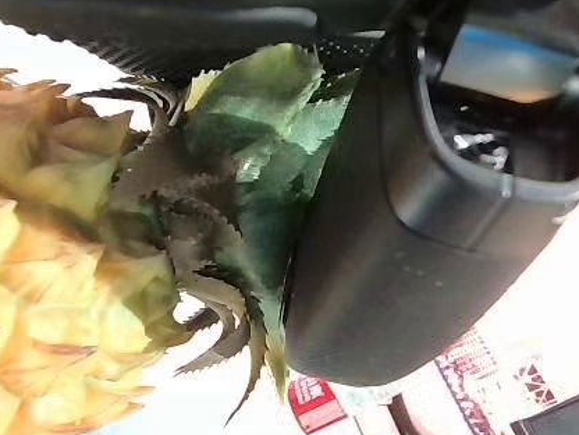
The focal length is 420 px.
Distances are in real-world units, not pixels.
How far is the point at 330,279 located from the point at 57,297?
53 mm

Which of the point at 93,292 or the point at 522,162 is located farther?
the point at 93,292

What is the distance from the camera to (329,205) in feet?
0.23

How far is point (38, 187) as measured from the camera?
8.0 centimetres

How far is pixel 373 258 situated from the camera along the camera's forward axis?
0.06 m

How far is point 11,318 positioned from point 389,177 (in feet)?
0.24

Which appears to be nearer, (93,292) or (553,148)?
(553,148)

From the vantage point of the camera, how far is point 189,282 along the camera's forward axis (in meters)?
0.09

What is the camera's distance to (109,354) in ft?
0.28

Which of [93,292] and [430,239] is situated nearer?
[430,239]

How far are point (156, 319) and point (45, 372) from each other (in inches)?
0.88

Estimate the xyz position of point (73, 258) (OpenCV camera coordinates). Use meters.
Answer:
(-0.041, 0.008, 0.079)

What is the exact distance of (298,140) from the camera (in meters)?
0.08

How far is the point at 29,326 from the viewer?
7.9 cm

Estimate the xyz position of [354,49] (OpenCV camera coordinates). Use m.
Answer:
(0.011, -0.028, 0.069)

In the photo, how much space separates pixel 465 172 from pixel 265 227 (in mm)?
41

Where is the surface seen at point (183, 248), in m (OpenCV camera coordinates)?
(-0.022, 0.007, 0.087)

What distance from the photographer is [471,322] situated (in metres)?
0.07

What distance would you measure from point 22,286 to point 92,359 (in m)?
0.02

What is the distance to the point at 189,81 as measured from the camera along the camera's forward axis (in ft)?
0.27

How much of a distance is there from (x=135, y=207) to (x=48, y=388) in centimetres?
4.0
